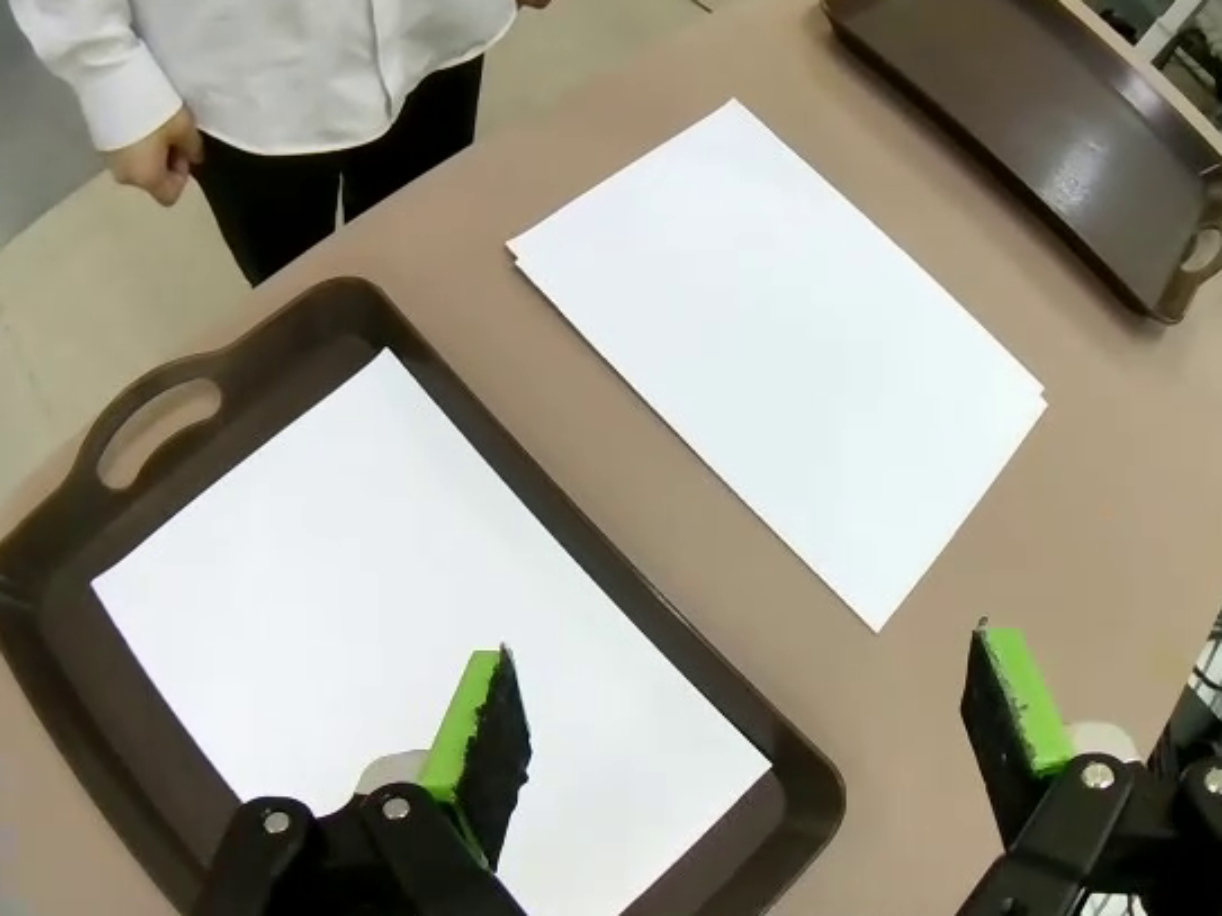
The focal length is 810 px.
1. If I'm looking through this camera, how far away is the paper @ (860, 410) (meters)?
0.488 m.
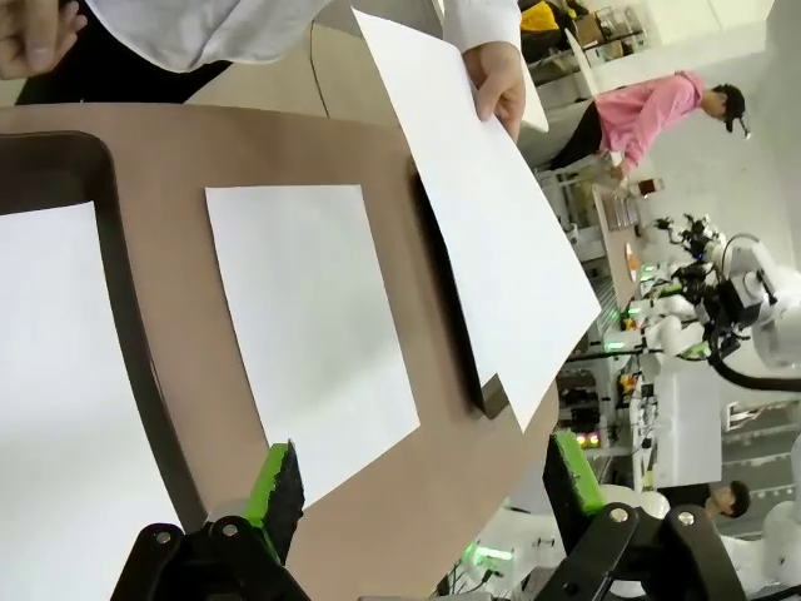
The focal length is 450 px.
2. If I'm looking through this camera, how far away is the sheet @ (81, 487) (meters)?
0.229 m.
